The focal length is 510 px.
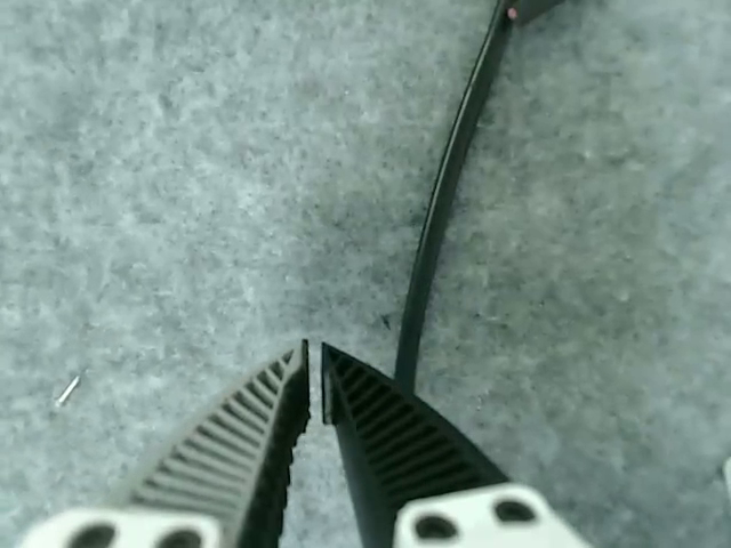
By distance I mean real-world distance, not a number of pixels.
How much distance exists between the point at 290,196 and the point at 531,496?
88 millimetres

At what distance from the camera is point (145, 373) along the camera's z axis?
13.8 cm

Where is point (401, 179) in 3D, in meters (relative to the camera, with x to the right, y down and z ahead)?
(0.010, -0.024, 0.131)

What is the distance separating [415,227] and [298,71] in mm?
48

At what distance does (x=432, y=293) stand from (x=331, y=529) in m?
0.07

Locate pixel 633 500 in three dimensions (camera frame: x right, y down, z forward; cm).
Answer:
(7.5, 6.3, 14.4)

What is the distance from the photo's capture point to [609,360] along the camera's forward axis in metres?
0.14

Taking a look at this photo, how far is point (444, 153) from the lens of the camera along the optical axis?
12.9 centimetres

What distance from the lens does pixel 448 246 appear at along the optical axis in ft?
0.44

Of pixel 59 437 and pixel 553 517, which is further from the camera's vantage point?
pixel 59 437

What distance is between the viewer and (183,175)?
0.13 meters

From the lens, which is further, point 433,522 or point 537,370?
point 537,370

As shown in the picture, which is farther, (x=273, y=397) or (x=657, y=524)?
(x=657, y=524)

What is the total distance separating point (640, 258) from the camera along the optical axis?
0.13m

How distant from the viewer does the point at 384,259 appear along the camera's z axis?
5.28 inches

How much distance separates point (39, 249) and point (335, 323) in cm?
7.9

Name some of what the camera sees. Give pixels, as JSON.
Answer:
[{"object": "black cable", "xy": [441, 228]}]

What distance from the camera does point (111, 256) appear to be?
0.13 meters
